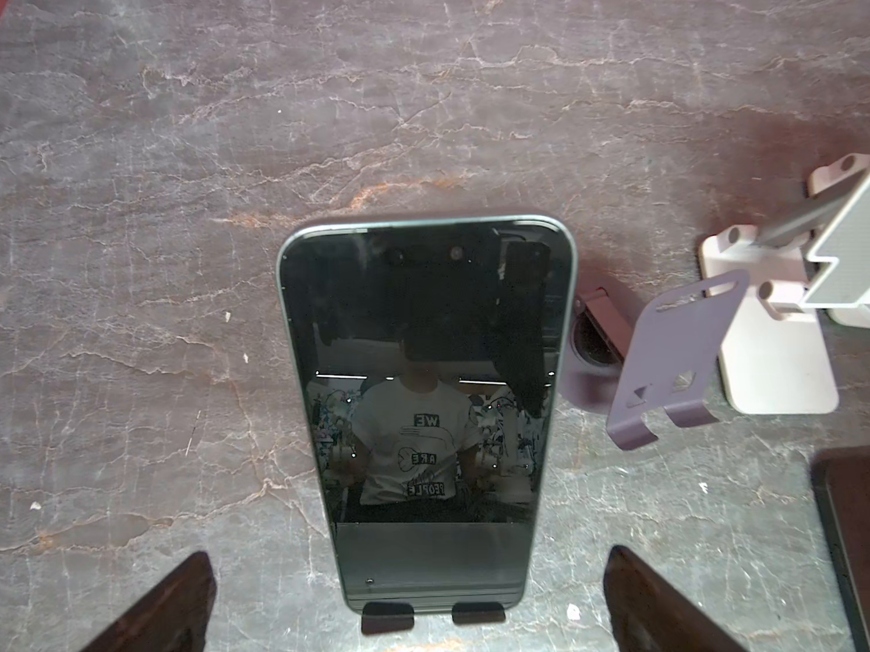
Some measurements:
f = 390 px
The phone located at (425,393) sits 4.2 cm from the gripper's fingertips.
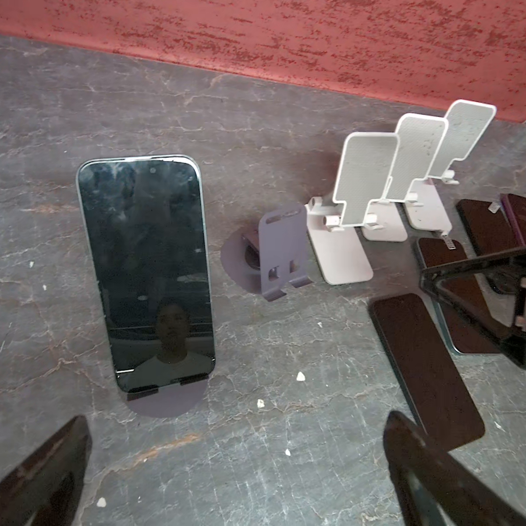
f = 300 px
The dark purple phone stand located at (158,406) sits 19.3 cm from the gripper's fingertips.
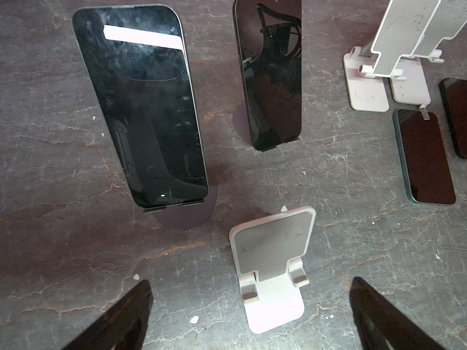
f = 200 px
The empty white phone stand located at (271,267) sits 9.7 cm from the gripper's fingertips.
